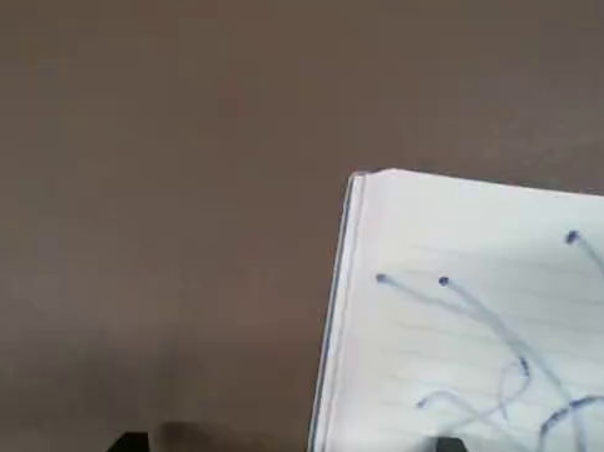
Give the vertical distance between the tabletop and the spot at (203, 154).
approximately 0.0 centimetres
